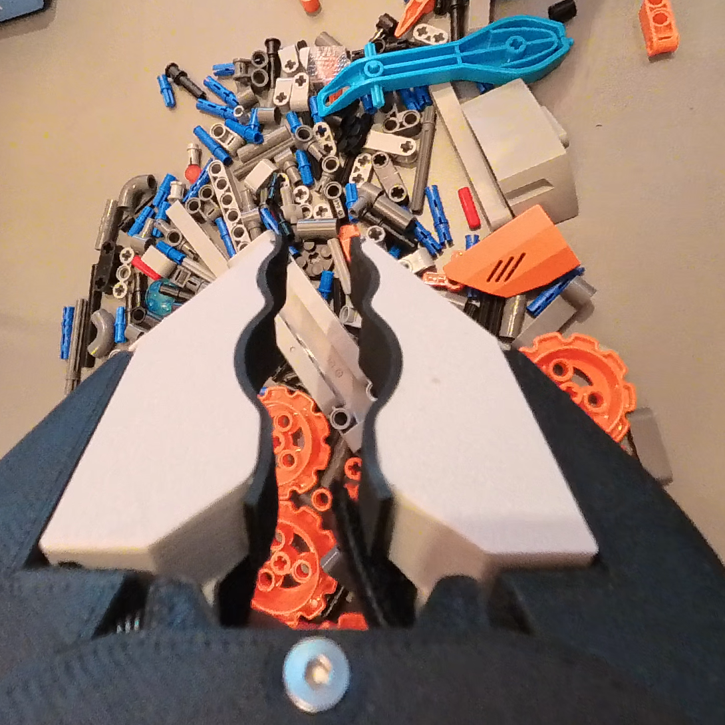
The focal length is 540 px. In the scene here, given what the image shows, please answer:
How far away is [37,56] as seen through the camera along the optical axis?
0.253m

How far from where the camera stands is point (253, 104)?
0.737ft

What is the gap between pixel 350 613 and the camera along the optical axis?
0.638 feet

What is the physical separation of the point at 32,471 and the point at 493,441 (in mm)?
64

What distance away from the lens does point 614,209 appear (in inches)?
7.66

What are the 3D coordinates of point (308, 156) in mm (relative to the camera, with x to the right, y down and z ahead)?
(-24, -88, 215)

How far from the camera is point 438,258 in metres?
0.205

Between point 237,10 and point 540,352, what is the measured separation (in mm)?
207

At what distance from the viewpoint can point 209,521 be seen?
0.068 metres

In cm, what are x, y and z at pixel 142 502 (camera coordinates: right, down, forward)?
(-2.9, 1.7, 6.9)

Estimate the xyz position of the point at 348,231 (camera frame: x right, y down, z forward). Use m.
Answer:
(-0.007, -0.054, 0.208)

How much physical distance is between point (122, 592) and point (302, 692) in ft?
0.075

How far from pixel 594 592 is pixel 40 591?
2.41 inches

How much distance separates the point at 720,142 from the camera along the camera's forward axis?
18.9 cm

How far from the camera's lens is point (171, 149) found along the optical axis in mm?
233

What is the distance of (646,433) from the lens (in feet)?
0.597
